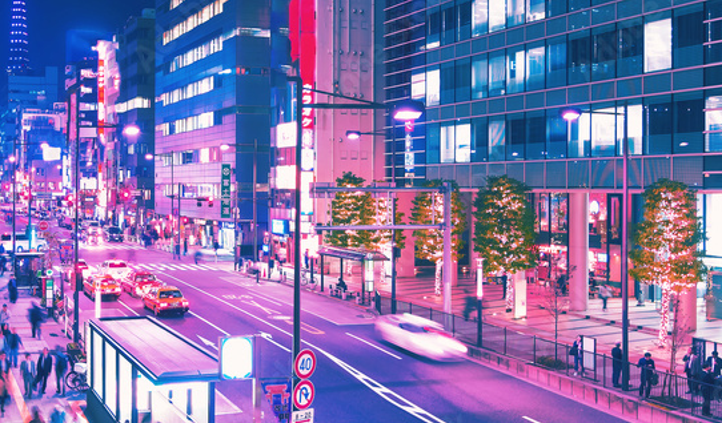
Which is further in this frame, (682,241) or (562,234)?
(562,234)

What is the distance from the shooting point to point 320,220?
224ft

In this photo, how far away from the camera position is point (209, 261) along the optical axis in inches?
3004

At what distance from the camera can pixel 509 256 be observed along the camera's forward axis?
42.4 metres

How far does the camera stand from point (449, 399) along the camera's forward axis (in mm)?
26620

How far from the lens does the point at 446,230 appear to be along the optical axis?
39.0 meters

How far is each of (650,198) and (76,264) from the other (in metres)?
24.4

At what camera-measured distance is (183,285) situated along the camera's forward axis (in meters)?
55.6

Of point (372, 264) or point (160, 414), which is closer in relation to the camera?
point (160, 414)

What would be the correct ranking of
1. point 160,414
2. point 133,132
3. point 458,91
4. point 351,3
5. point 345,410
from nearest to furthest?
point 160,414 < point 345,410 < point 133,132 < point 458,91 < point 351,3

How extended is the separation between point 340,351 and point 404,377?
4.78 meters

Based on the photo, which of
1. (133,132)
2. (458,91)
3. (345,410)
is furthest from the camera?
(458,91)

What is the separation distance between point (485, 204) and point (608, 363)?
1324 centimetres

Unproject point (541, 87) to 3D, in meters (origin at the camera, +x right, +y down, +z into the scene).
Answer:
(9.62, -6.70, 45.93)

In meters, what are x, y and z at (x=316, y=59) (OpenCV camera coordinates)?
(-3.57, -11.99, 65.64)

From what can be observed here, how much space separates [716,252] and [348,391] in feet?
73.3

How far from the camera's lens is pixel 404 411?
81.7 feet

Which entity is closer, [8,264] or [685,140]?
[685,140]

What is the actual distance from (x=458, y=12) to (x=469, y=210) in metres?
12.7

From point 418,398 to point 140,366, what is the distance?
1060 centimetres

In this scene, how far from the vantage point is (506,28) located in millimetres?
48366

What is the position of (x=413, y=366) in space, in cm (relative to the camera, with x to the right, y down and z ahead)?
(192, 579, 3152)

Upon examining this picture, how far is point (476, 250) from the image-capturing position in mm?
44397
